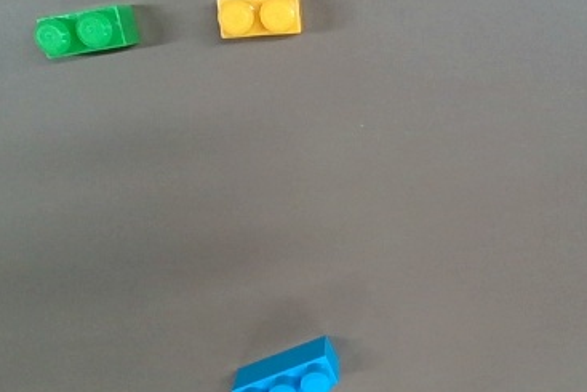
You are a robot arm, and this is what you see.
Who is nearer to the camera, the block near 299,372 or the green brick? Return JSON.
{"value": "green brick"}
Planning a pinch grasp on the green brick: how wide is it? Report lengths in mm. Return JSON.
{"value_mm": 29}
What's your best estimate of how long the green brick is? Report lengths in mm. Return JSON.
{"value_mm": 73}
